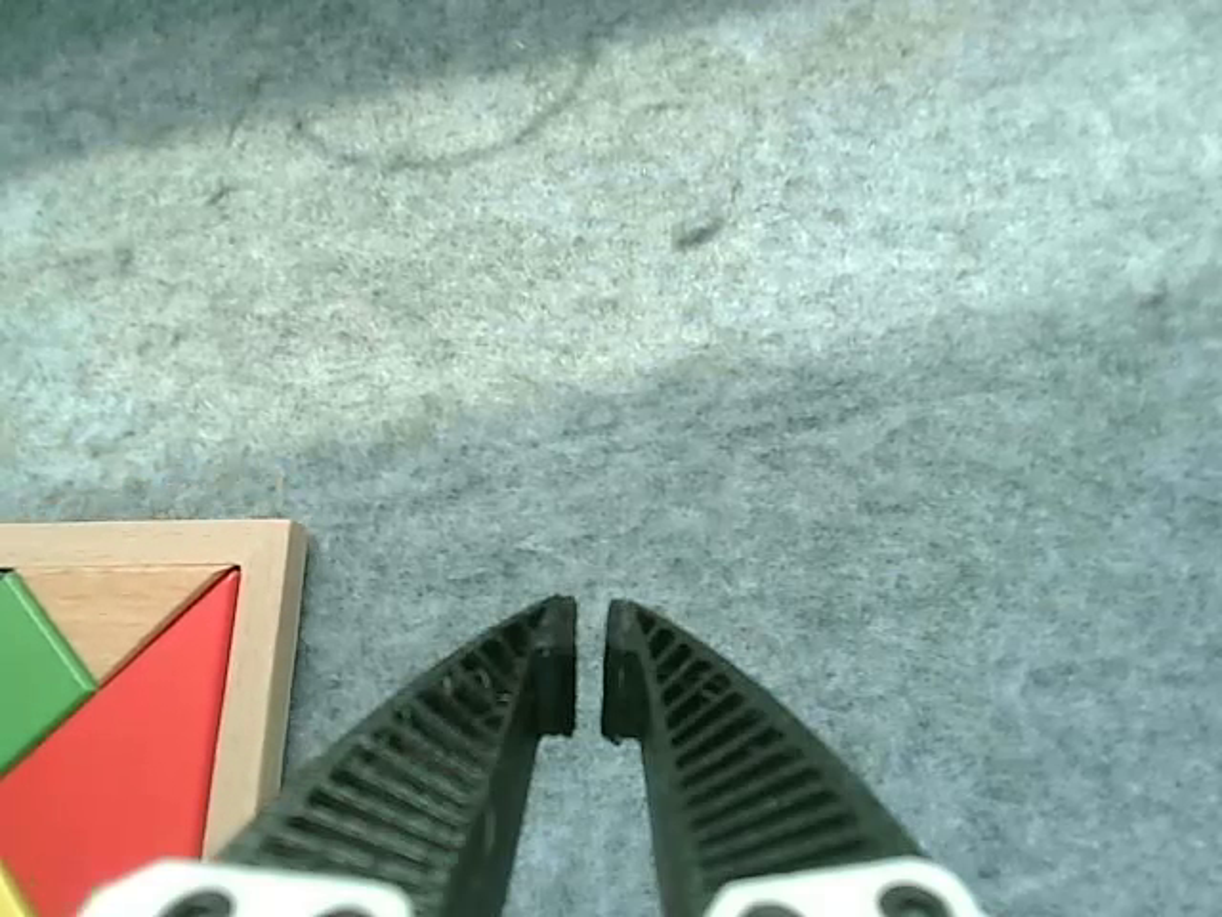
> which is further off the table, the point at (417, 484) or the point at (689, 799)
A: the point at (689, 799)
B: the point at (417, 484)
A
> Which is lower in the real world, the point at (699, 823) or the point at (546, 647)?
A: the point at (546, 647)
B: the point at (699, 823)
A
